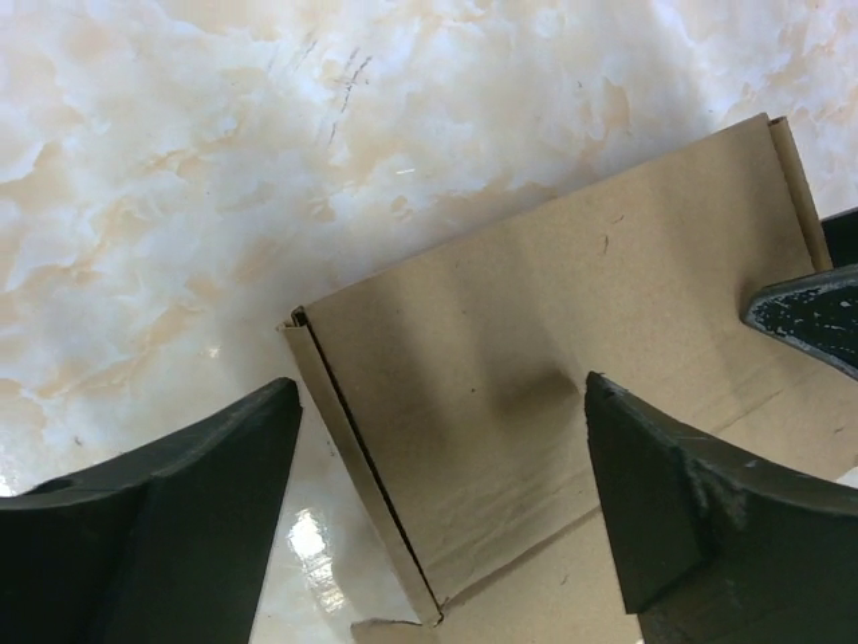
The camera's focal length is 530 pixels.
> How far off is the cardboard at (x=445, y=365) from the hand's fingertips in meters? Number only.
0.011
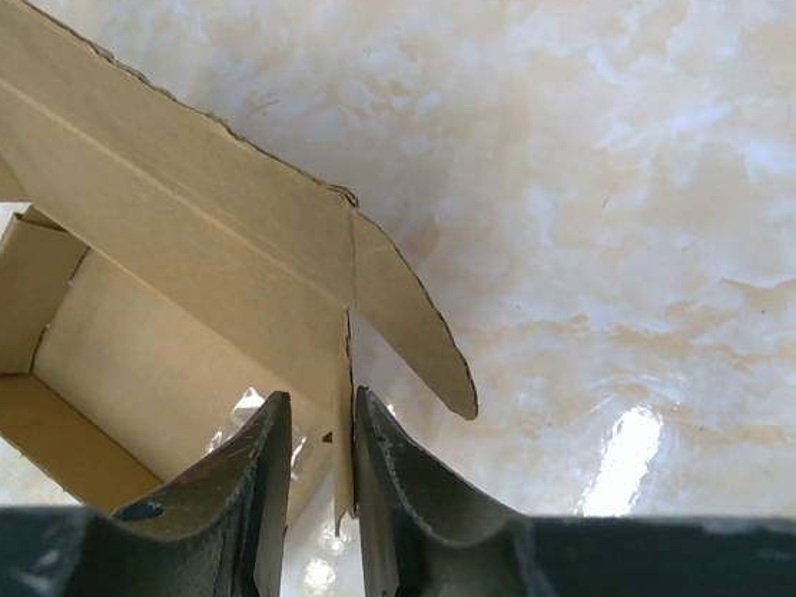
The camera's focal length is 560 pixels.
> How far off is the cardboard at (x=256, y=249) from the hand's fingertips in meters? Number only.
0.047
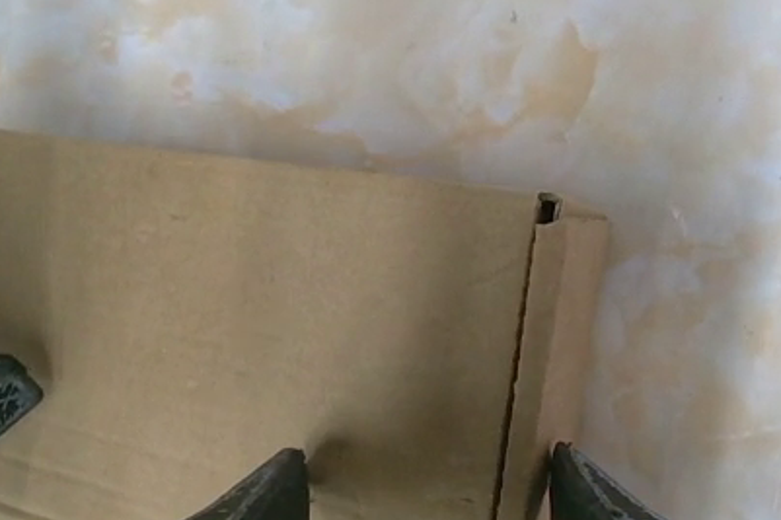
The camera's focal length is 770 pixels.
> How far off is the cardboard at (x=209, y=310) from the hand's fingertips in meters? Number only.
0.054
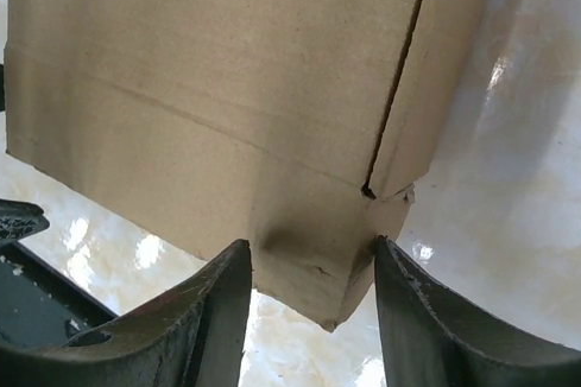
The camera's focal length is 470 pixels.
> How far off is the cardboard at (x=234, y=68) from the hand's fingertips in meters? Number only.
0.062
